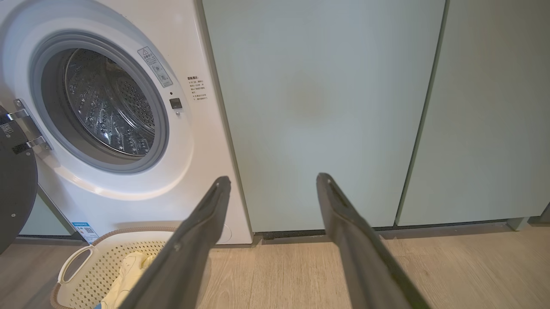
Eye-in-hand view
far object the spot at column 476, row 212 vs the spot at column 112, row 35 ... The spot at column 476, row 212
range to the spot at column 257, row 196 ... 22.1 inches
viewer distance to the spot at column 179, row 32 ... 14.6 inches
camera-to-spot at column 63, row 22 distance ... 15.1 inches
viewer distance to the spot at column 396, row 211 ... 22.9 inches
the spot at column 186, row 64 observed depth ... 15.7 inches
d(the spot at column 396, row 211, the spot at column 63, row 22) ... 35.0 inches
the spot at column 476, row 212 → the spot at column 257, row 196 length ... 24.5 inches
